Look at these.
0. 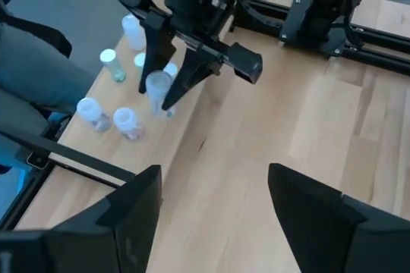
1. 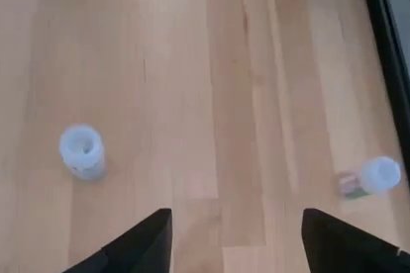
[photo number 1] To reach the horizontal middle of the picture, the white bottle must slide right.
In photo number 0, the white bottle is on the left.
